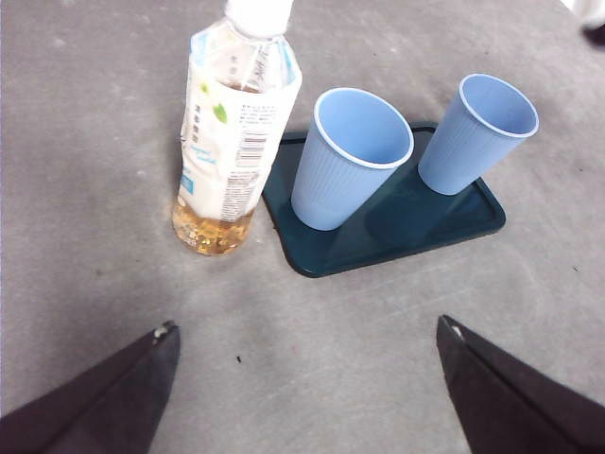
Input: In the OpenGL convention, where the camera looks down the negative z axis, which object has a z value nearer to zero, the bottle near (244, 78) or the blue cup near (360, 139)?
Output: the bottle
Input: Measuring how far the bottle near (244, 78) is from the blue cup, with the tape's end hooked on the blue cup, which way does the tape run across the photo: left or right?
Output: left
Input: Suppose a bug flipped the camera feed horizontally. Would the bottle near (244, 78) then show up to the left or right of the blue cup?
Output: right
